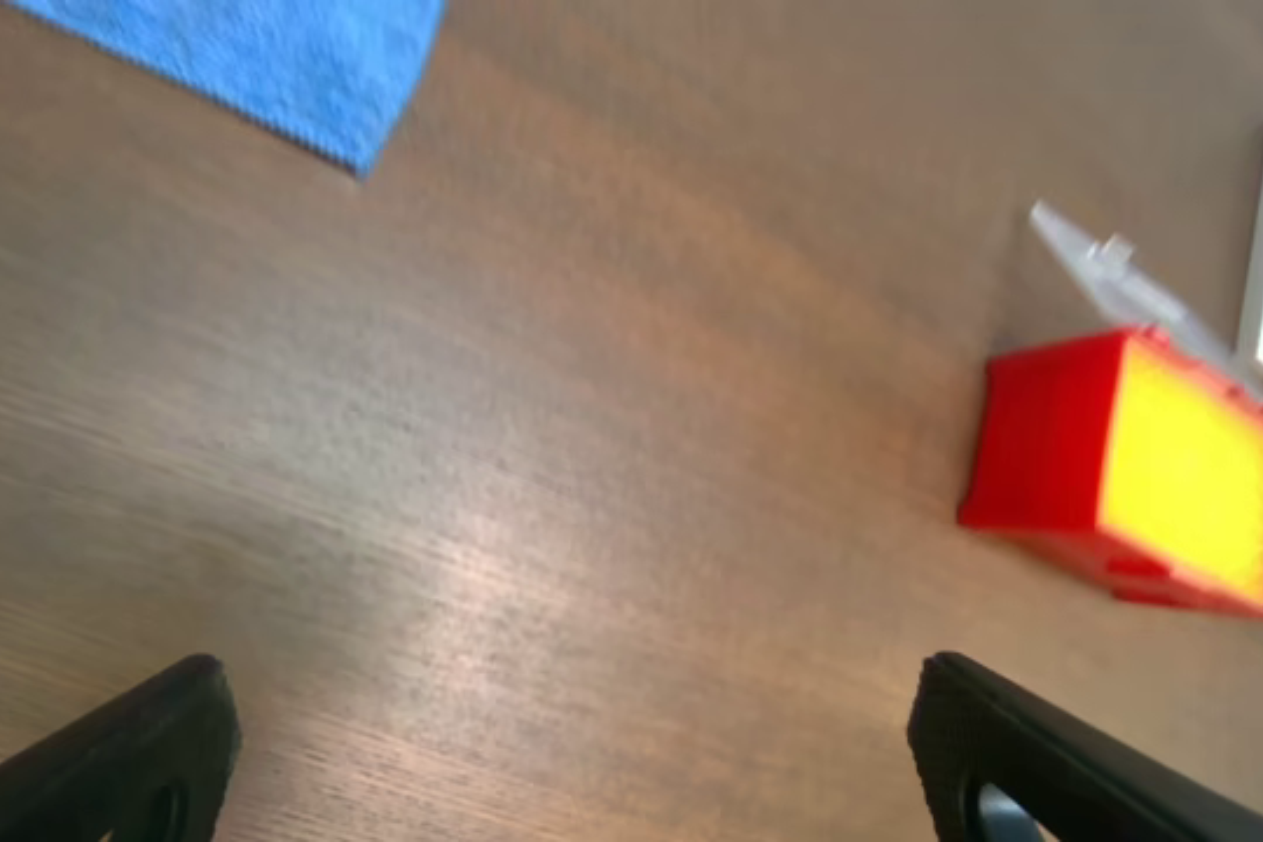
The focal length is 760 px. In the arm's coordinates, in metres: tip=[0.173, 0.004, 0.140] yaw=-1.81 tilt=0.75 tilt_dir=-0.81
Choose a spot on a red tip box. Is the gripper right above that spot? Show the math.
Red tip box: at (1133, 471)
Where the gripper would land: (360, 596)
Gap right in the picture ~ 0.290 m
Gap up in the picture ~ 0.051 m
Picture right, in the arm's axes = (cos(yaw), sin(yaw)) = (cos(-1.81), sin(-1.81)) = (-0.237, -0.972)
Picture up, in the arm's axes = (-sin(yaw), cos(yaw)) = (0.972, -0.237)
Move = gap right * picture right + gap up * picture up = 0.290 * (-0.237, -0.972) + 0.051 * (0.972, -0.237) = (-0.019, -0.294) m
New position = tip + move = (0.173, 0.004) + (-0.019, -0.294) = (0.154, -0.290) m
Distance to move = sqrt((-0.019)**2 + (-0.294)**2) = 0.295 m
Lined up (within 0.02 m)? 0.295 >= 0.02, so no
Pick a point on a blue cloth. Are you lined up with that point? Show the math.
Blue cloth: at (256, 59)
Where the gripper would land: (360, 596)
Gap right in the picture ~ -0.044 m
Gap up in the picture ~ 0.168 m
Picture right, in the arm's axes = (cos(yaw), sin(yaw)) = (cos(-1.81), sin(-1.81)) = (-0.237, -0.972)
Picture up, in the arm's axes = (-sin(yaw), cos(yaw)) = (0.972, -0.237)
Move = gap right * picture right + gap up * picture up = -0.044 * (-0.237, -0.972) + 0.168 * (0.972, -0.237) = (0.174, 0.003) m
New position = tip + move = (0.173, 0.004) + (0.174, 0.003) = (0.347, 0.007) m
Distance to move = sqrt(0.174**2 + 0.003**2) = 0.174 m
Lined up (within 0.02 m)? 0.174 >= 0.02, so no
